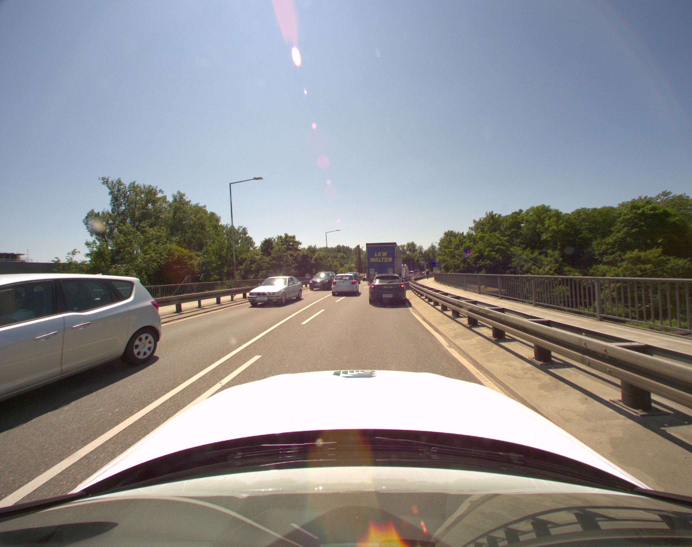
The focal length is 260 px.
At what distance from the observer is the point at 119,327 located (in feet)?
13.3

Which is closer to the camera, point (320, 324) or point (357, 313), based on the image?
point (320, 324)

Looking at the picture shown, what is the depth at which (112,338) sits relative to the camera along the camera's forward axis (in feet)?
13.1

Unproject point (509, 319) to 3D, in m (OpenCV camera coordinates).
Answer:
(2.50, 0.75, 4.08)

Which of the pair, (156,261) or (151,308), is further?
(156,261)

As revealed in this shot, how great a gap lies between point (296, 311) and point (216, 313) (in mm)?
3017

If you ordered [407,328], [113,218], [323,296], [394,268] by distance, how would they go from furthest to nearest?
[113,218] → [394,268] → [323,296] → [407,328]

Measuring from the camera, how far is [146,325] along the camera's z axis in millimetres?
4585

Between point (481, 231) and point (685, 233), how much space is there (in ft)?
123

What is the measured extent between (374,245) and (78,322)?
65.1 feet

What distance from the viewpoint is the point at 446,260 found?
2348 inches

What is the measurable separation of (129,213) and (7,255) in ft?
162

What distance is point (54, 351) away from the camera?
324 cm

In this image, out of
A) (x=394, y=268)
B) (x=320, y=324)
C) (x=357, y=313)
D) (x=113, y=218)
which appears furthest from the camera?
(x=113, y=218)

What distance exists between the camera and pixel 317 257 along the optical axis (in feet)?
143

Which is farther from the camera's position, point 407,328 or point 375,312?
point 375,312

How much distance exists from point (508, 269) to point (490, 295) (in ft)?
164

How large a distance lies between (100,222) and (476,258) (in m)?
81.0

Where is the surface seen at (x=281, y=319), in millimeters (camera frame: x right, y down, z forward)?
(-2243, 1530, 8419)

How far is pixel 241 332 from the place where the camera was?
6.66 meters

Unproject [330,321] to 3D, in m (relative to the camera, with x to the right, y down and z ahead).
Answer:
(-0.63, 1.54, 8.19)

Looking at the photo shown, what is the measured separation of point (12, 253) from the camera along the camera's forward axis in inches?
2898

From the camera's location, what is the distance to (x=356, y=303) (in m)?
12.6
